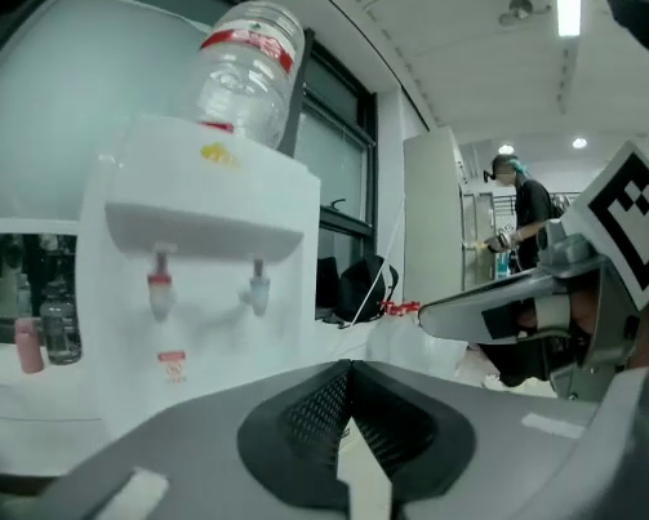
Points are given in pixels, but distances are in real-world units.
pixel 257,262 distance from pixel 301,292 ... 86 mm
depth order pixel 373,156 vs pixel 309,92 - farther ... pixel 373,156
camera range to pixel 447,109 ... 1894 mm
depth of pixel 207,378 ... 216 mm
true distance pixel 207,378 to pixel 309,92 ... 1493 mm
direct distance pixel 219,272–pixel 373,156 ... 1720 mm
